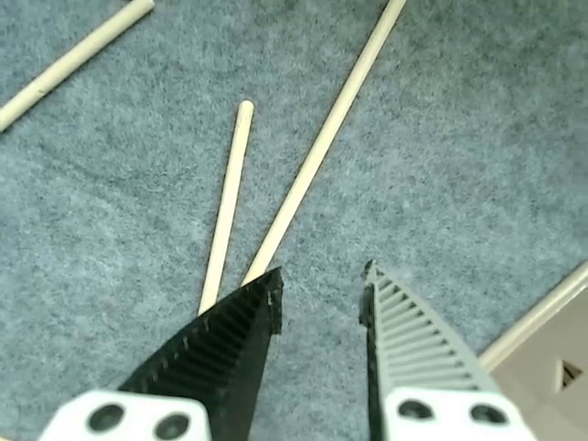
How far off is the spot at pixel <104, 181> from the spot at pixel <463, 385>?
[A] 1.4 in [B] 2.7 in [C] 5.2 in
[C]
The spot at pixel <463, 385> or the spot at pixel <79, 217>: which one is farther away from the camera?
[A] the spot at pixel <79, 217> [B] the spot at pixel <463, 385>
[A]
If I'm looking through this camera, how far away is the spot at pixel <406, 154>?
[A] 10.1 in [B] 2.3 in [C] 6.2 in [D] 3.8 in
[C]
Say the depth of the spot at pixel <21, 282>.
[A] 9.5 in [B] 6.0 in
[B]
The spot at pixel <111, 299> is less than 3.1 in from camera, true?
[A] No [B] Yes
[A]
